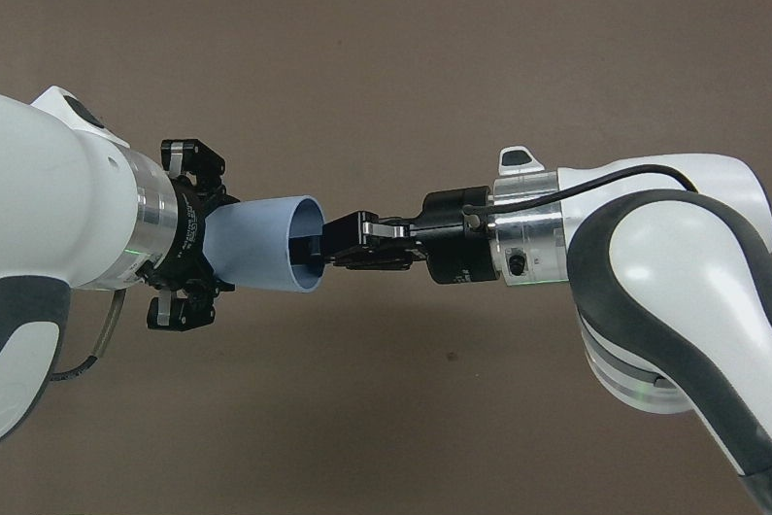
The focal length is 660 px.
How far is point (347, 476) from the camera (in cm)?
82.2
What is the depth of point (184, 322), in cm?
47.6
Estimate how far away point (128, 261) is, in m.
0.367
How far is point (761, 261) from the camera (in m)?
0.337
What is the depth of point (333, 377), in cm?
83.5
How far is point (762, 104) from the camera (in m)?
0.868
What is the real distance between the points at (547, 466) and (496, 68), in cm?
51.2
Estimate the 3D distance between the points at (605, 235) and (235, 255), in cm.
27.6
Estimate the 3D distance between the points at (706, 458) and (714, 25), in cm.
55.7
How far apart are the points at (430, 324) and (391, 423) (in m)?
0.133
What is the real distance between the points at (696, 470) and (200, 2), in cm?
86.9
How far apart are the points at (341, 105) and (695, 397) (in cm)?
61.3
